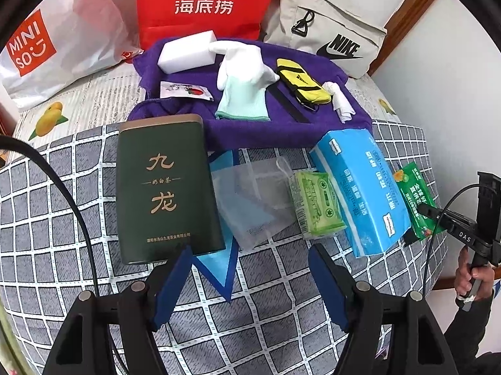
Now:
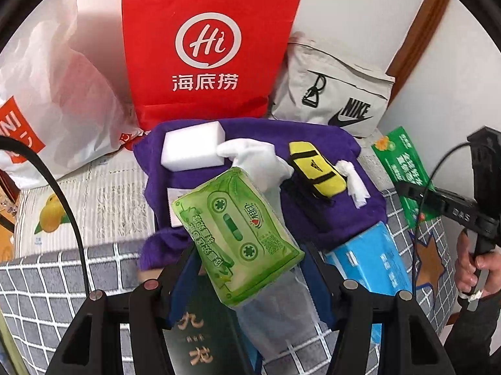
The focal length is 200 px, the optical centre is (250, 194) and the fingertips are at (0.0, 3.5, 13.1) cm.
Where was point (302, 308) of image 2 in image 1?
[285, 198]
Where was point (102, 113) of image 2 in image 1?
[110, 29]
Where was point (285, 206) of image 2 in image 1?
[269, 104]
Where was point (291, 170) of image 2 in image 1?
[276, 76]
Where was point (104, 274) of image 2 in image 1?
[88, 153]
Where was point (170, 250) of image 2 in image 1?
[155, 116]
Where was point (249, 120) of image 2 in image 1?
[240, 39]
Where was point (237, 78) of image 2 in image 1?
[232, 5]
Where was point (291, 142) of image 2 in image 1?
[279, 58]
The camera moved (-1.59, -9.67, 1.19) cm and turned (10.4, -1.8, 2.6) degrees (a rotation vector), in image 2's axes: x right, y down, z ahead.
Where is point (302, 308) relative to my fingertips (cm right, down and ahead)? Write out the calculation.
Same point in image 1: (285, 198)
Lens distortion: too large to triangulate
Estimated depth ≈ 21.1 cm
Right of the camera ≈ 6.4 cm
Down from the camera ≈ 14.0 cm
From the fingertips = (right, down, depth) − fingertips = (6.4, 14.0, 21.1) − (0.0, 3.5, 13.1) = (6.4, 10.5, 8.0) cm
Would the fingertips close on that exact spot? no
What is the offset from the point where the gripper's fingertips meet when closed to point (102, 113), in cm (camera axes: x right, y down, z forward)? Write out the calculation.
Same point in image 1: (110, 29)
Lens distortion: too large to triangulate
Estimated depth ≈ 20.4 cm
Right of the camera ≈ -20.6 cm
Down from the camera ≈ -11.2 cm
From the fingertips = (right, down, depth) − fingertips = (-20.6, -11.2, 20.4) − (0.0, 3.5, 13.1) = (-20.6, -14.7, 7.3) cm
Would the fingertips close on that exact spot? no
